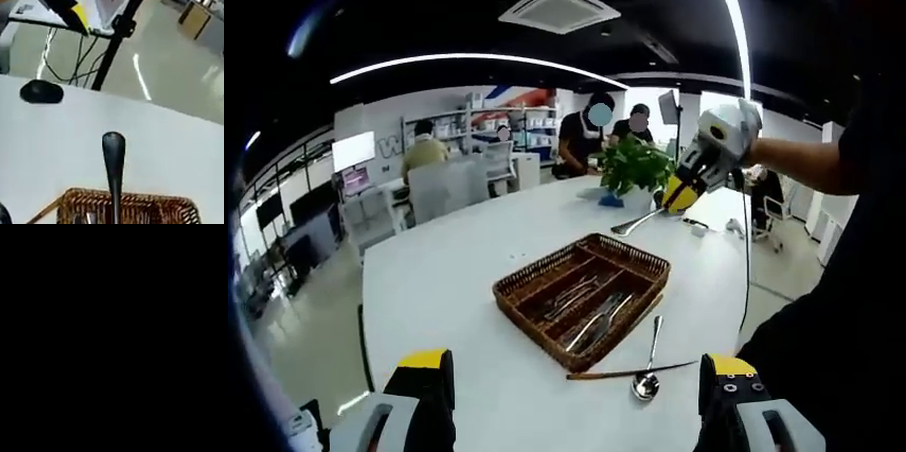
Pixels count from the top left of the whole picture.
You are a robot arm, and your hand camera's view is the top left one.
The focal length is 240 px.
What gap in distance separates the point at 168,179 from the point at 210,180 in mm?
141

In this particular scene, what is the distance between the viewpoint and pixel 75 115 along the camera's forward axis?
55.7cm

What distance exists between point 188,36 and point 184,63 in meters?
1.673

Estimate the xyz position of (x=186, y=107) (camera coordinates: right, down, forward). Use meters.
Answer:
(0.847, -0.074, 2.698)

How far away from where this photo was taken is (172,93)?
2.798m

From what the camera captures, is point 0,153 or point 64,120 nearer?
point 0,153

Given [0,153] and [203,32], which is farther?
[203,32]

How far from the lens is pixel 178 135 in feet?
2.134

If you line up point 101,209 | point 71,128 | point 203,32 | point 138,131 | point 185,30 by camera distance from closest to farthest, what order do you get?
point 101,209, point 71,128, point 138,131, point 203,32, point 185,30

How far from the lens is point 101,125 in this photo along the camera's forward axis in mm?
563

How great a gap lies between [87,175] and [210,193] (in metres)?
0.308

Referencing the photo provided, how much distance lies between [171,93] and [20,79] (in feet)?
7.848

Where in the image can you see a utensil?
[113,201]

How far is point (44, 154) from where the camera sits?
0.443m

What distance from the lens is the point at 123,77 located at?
262.2 cm

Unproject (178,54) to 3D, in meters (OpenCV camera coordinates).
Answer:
(1.079, -0.987, 3.866)

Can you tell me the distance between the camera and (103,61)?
0.852m

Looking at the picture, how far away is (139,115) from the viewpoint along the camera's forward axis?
2.123 ft
